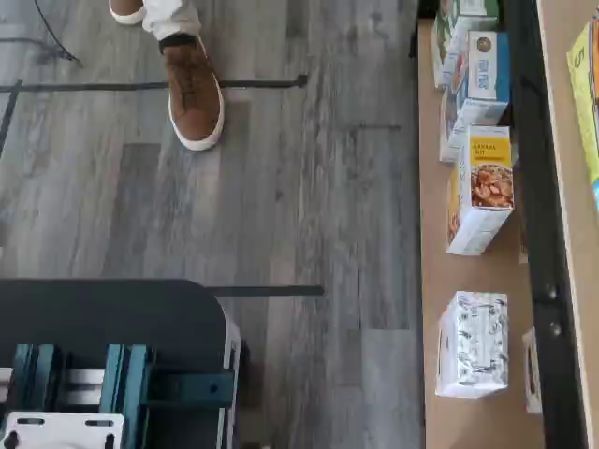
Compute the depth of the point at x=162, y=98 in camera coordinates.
The range from the camera to the point at x=162, y=98 is 122 cm.

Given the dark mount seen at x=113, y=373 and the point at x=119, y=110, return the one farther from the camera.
Depth comparison of the dark mount seen at x=113, y=373 and the point at x=119, y=110: the farther is the point at x=119, y=110.

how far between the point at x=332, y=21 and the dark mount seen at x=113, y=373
Straight-line distance, the point at x=332, y=21 to the dark mount seen at x=113, y=373: 90 cm.

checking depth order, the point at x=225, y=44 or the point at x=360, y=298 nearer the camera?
Of the point at x=225, y=44 and the point at x=360, y=298, nearest the camera position is the point at x=360, y=298.

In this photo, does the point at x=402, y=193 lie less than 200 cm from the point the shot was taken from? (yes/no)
Yes.

